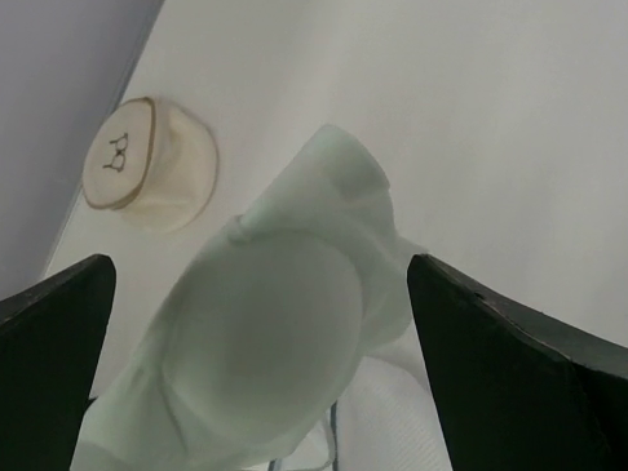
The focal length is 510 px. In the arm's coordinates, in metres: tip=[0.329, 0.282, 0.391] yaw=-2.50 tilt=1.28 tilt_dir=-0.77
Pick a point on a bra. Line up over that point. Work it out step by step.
Bra: pixel (270, 350)
Going straight down, the gripper lands at: (455, 343)
Error right in the picture ~ -0.015 m
Error up in the picture ~ -0.023 m
Picture right, in the arm's axes = (cos(yaw), sin(yaw)) = (cos(-2.50), sin(-2.50)) = (-0.801, -0.598)
Picture up, in the arm's axes = (-sin(yaw), cos(yaw)) = (0.598, -0.801)
Move = error right * picture right + error up * picture up = -0.015 * (-0.801, -0.598) + (-0.023) * (0.598, -0.801) = (-0.002, 0.027) m
Target = tip + move = (0.329, 0.282) + (-0.002, 0.027) = (0.327, 0.309) m
Distance to move = sqrt((-0.002)**2 + 0.027**2) = 0.027 m
Lined up before moving (within 0.02 m)? 0.027 >= 0.02, so no
